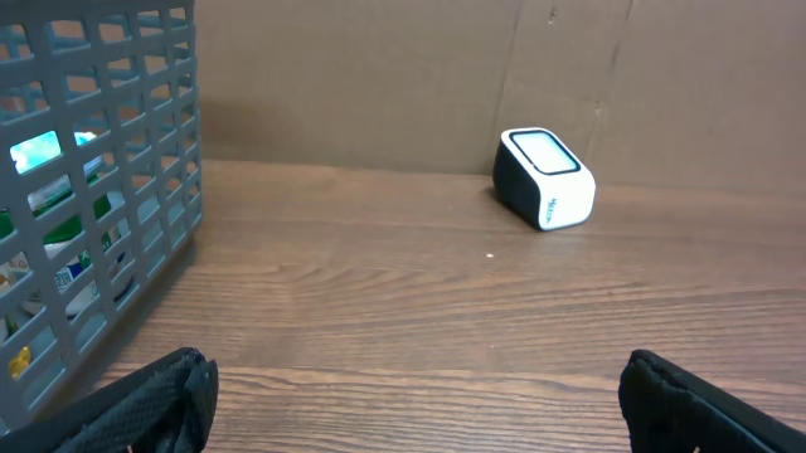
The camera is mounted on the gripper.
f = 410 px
The basket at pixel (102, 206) is located 23.8 centimeters from the end effector's fingertips.
